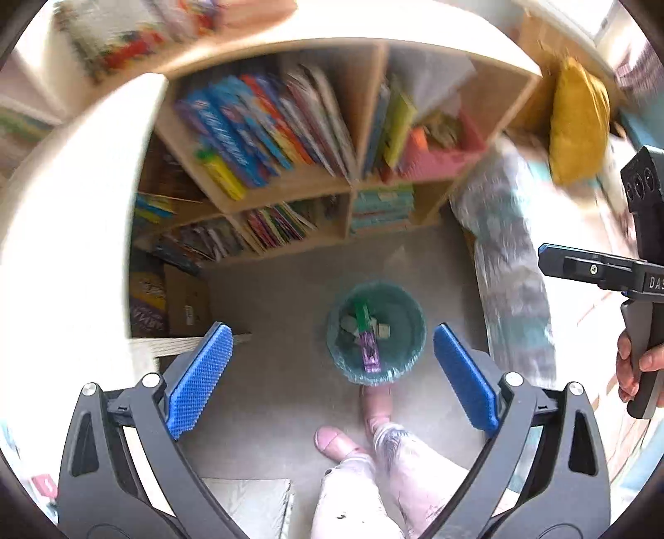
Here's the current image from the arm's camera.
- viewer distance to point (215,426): 73.5 cm
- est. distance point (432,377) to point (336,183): 73.1 cm
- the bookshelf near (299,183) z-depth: 54.3 cm
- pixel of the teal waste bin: (404,307)
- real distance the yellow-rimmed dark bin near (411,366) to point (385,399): no yellow-rimmed dark bin in view
